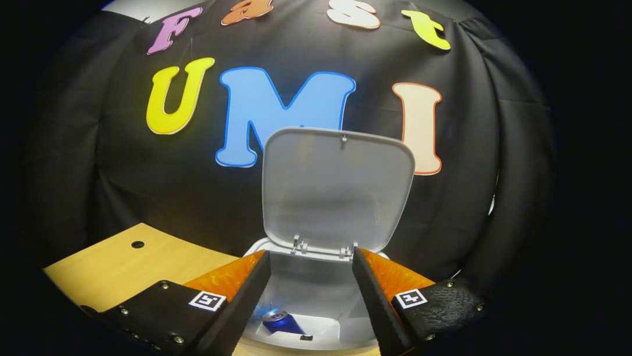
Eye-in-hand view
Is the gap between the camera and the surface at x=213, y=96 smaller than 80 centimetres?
yes
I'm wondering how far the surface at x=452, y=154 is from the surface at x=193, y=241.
915 millimetres
